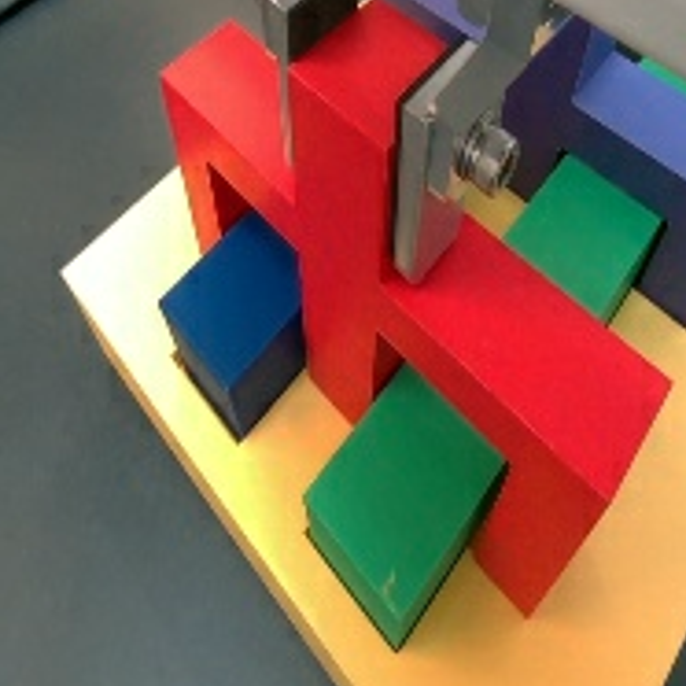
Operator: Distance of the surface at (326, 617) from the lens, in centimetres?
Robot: 17.7
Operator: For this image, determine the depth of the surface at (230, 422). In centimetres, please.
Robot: 19.8
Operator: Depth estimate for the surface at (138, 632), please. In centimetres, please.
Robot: 22.9
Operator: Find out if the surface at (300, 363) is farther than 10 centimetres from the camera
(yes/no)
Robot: yes
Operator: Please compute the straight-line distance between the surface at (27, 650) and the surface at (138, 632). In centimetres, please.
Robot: 4.4
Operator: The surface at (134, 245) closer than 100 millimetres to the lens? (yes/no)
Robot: no
